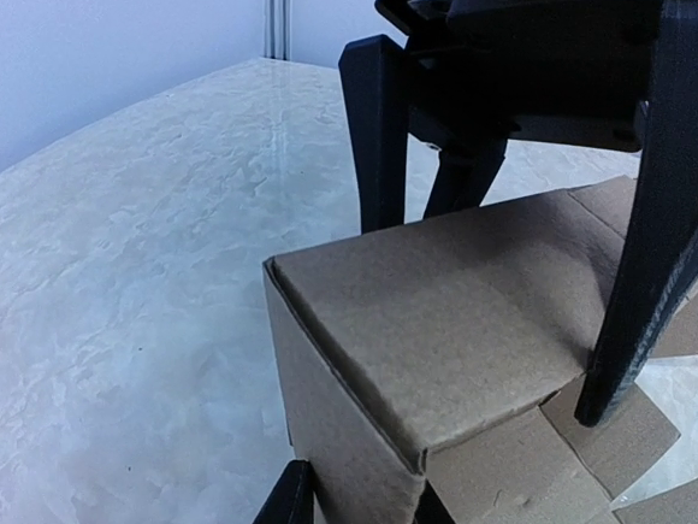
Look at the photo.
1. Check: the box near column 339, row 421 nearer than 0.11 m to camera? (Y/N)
Y.
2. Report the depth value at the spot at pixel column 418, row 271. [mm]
88 mm.
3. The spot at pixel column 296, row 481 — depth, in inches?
3.2 in.
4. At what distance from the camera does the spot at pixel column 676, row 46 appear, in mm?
46 mm.
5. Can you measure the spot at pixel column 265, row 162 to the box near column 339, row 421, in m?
0.286 m.
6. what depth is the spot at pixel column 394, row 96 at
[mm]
108 mm.
